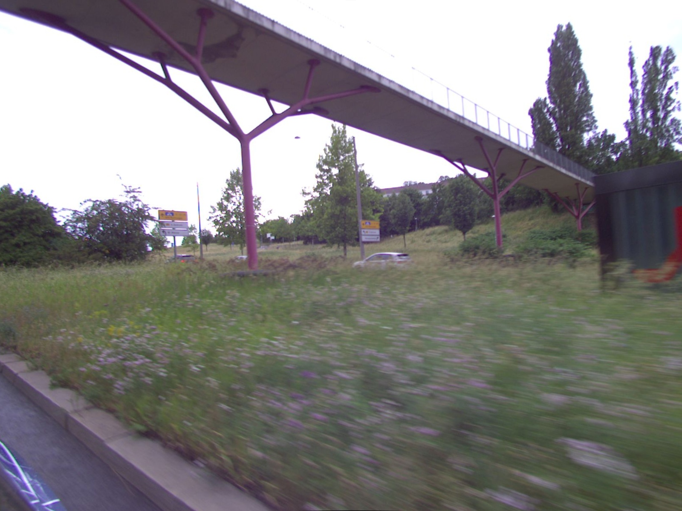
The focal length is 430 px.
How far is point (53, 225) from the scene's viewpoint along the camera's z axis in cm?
2479

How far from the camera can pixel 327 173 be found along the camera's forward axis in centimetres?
4015

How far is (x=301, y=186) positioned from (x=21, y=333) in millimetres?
32818

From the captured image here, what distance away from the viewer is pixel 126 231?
27025 millimetres

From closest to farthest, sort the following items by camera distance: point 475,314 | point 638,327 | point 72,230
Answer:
point 638,327, point 475,314, point 72,230

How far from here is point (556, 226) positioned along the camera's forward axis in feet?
164

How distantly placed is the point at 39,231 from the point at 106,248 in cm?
339

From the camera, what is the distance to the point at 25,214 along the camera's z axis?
23.8 meters

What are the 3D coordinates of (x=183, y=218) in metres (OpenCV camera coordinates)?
(-11.29, -2.57, 31.01)

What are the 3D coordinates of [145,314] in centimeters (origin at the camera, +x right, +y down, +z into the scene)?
(-344, 101, 762)

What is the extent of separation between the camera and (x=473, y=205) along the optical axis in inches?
1873

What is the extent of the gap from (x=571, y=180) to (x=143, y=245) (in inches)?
1345

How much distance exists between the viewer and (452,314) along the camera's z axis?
5439 mm

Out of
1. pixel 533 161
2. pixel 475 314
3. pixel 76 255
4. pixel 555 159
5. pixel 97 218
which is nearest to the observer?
pixel 475 314

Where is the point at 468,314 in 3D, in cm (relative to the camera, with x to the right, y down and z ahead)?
(159, 72, 524)

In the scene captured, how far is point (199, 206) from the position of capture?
55.9 m

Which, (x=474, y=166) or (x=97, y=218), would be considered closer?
(x=97, y=218)

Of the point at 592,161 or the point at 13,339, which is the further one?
the point at 592,161

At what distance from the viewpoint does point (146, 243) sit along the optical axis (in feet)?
93.9

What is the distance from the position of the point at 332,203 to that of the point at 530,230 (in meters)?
28.0

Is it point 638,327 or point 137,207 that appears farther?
point 137,207

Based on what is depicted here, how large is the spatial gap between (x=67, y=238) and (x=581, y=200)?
4871 cm

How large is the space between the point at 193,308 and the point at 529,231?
47.4 m
